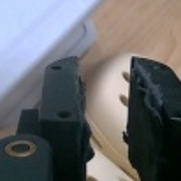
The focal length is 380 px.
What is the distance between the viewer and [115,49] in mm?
367

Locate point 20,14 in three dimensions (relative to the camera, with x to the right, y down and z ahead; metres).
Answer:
(-0.025, -0.026, 0.131)

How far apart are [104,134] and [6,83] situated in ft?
0.462

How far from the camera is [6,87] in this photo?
11.6 cm

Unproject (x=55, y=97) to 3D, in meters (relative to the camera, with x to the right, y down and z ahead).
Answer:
(-0.008, 0.002, 0.089)

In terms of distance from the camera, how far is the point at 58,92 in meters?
0.091

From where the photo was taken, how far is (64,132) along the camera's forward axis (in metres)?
0.080

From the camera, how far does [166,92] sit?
0.300 ft

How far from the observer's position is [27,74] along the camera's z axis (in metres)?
0.122

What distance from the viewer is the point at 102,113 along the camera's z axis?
0.831ft

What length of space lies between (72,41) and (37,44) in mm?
212

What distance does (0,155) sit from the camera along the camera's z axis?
7.1 cm

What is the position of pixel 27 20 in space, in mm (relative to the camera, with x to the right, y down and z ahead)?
(-22, -24, 131)

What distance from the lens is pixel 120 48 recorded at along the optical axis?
371mm
